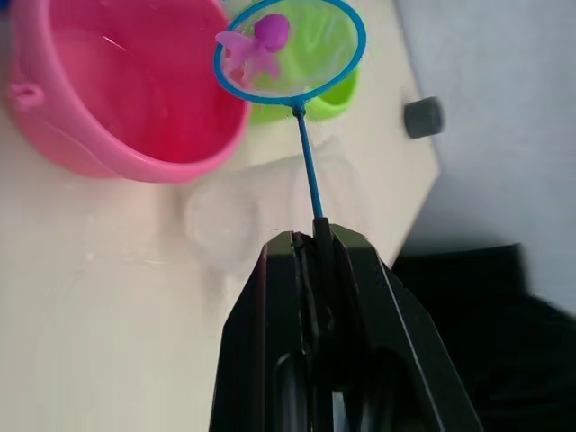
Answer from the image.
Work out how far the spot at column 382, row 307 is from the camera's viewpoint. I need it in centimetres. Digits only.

6.1

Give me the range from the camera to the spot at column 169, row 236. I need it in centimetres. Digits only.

25.9

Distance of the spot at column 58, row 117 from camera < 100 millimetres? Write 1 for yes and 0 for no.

0

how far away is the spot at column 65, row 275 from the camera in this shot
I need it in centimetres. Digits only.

20.9

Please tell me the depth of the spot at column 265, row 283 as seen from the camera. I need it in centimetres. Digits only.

6.7

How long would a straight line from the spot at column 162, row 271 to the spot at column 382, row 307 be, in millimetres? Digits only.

219

